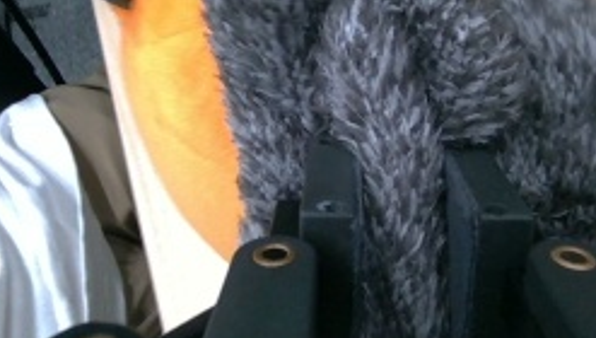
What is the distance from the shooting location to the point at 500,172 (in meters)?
0.08

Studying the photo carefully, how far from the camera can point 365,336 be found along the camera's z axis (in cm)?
8.6

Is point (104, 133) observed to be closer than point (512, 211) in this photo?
No

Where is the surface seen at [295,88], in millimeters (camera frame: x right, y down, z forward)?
(0, -14, 90)

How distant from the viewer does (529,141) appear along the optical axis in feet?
0.29

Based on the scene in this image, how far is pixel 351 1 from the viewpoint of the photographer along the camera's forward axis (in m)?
0.08

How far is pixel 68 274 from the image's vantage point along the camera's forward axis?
322 mm

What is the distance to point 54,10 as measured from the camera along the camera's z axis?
1.34 metres

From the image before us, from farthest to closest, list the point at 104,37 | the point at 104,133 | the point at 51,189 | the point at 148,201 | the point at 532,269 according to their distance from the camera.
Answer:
the point at 104,133 → the point at 51,189 → the point at 104,37 → the point at 148,201 → the point at 532,269

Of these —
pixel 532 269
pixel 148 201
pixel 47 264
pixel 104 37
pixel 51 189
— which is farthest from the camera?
pixel 51 189

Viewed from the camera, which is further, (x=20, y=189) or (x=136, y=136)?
(x=20, y=189)

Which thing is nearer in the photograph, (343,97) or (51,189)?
(343,97)

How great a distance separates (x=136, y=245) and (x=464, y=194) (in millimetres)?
324

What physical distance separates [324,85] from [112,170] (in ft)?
1.02

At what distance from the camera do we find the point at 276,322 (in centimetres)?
5.8

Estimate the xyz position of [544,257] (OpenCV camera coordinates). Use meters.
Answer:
(0.033, 0.012, 0.068)

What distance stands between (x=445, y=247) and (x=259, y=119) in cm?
3.8

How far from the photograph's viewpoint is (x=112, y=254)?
35.4cm

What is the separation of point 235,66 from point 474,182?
44 mm

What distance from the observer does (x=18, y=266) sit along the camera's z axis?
0.31 metres

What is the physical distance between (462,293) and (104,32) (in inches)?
10.23

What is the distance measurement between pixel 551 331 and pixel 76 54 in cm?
136.5

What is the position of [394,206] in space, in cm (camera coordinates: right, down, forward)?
(1.6, 0.6, 8.4)
